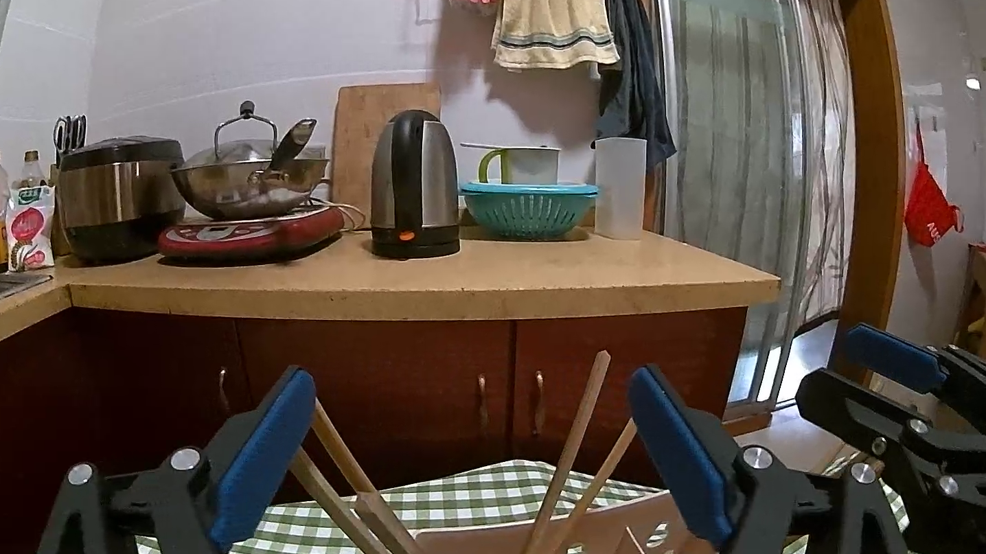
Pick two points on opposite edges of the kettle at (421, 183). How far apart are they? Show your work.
Physical span ≈ 14.0 cm
Edges: (371, 185), (457, 183)
Span in pixels = √((457 − 371)² + (185 − 183)²) = 86 px
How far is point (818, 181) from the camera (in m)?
1.385
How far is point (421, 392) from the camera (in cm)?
52.5
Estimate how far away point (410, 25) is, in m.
0.953
